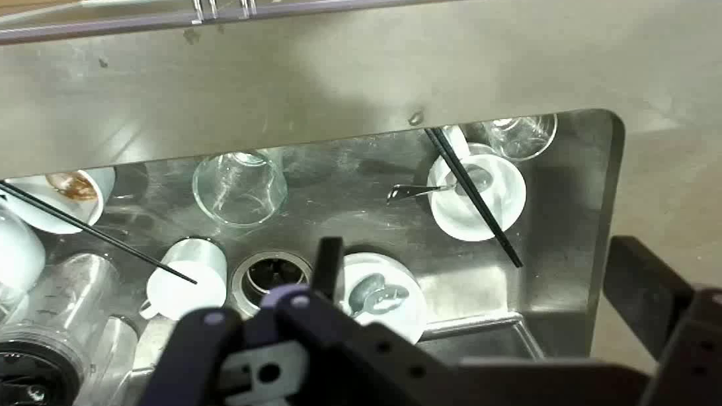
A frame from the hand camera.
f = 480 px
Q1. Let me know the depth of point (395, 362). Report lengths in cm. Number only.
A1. 8.7

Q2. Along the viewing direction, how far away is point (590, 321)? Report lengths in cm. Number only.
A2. 52.0

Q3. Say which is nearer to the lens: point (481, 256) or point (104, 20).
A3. point (104, 20)

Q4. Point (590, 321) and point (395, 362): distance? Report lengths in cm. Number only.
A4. 50.8

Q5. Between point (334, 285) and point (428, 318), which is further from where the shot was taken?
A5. point (428, 318)

